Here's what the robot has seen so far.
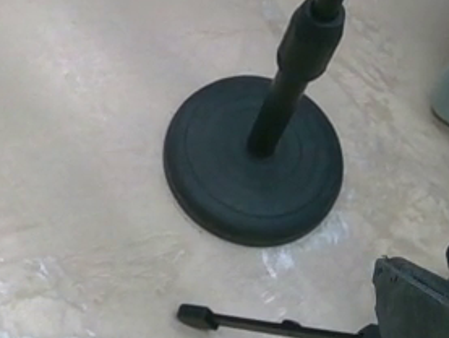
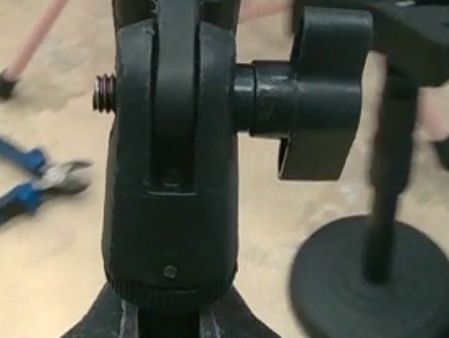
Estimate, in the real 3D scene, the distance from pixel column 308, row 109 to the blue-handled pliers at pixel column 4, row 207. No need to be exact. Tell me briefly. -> It's about 0.46 m.
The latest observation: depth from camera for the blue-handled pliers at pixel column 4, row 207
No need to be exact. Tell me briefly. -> About 0.52 m from the camera.
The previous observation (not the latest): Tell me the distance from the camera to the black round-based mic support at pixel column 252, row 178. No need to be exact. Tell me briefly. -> 0.42 m, roughly.
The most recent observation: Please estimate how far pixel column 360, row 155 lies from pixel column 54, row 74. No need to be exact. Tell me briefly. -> Just about 0.29 m.
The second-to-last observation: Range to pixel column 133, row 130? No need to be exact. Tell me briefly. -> Roughly 0.43 m from the viewpoint.
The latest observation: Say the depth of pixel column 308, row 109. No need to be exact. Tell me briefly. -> It's roughly 0.10 m from the lens.
